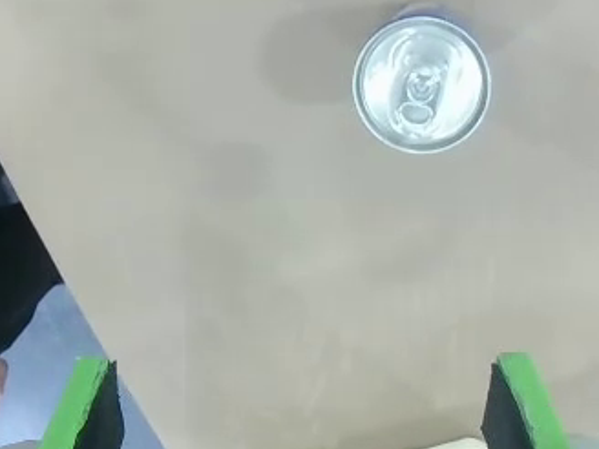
[request] depth of the surface at (83,52)
Tell me briefly.
[reply] Approximately 0.396 m.
[request] How far back from the lens is the surface at (355,6)? Tell me briefly.
[reply] Roughly 0.357 m from the viewpoint.
[request] How far does the surface at (483,336) lie from the point of view of this shot? Tell me briefly.
[reply] Somewhere near 0.416 m.
[request] Where along the depth axis is the surface at (6,79), counting from the camera? Tell me briefly.
[reply] 0.413 m from the camera.
[request] distance camera the surface at (212,90)
Tell me briefly.
[reply] Around 0.390 m.
[request] What is the depth value of the surface at (351,221)? Tell me briefly.
[reply] Close to 0.404 m.
[request] Using depth, how far is the surface at (483,336) from the surface at (351,221)? Tell me briefly.
[reply] 0.116 m
